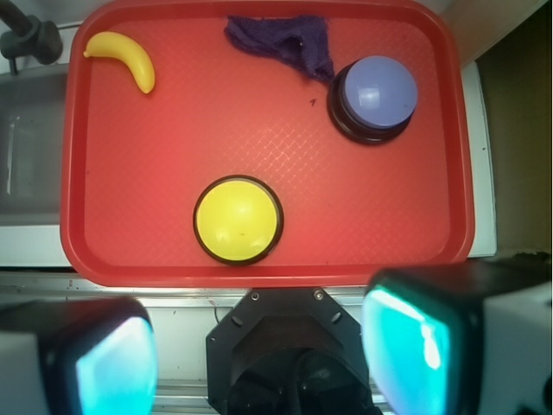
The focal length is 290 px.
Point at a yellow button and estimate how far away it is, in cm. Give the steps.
Position in the image: (237, 220)
Endpoints: (193, 220), (282, 220)
Apparent size = 282 - 193 = 89 px
True size ≈ 8.0 cm
Depth = focal length × true size / apparent size = 290 × 8.0 / 89 = 26.1 cm
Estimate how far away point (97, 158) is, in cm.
28.4
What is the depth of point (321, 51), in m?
0.282
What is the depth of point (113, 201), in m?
0.283
